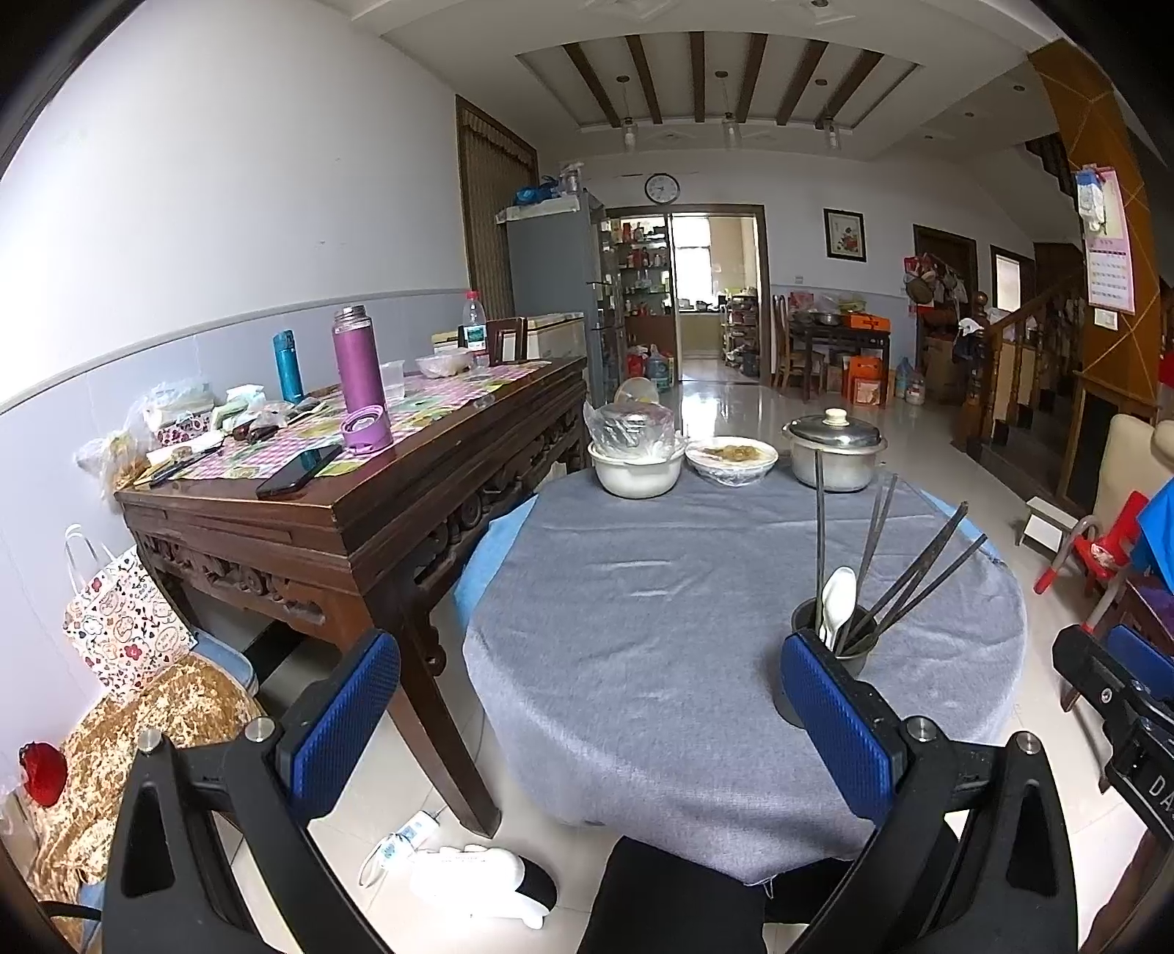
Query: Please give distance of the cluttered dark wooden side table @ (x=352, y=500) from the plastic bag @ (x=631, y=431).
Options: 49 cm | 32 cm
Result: 49 cm
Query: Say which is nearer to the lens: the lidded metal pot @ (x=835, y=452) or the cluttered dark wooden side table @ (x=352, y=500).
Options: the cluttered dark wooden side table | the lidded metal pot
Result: the cluttered dark wooden side table
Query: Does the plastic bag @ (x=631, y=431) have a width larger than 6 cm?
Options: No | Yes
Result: Yes
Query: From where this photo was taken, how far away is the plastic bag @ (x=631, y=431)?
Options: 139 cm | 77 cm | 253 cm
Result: 77 cm
